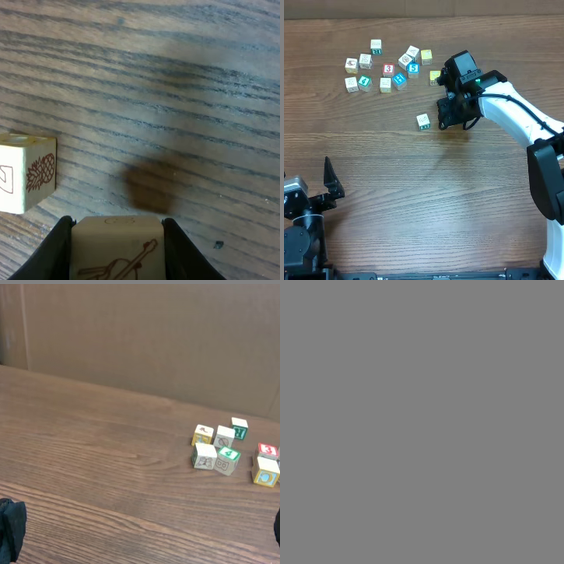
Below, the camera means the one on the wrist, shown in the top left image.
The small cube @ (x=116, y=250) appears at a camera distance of 8 centimeters.
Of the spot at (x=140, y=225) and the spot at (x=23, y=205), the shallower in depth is the spot at (x=140, y=225).
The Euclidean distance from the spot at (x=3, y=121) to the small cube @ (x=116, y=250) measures 10 centimeters.
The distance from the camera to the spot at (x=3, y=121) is 14 centimeters.
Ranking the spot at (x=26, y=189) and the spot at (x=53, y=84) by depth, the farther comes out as the spot at (x=53, y=84).
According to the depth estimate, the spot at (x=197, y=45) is 12 centimeters from the camera.
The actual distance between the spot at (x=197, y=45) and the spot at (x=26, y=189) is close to 10 centimeters.
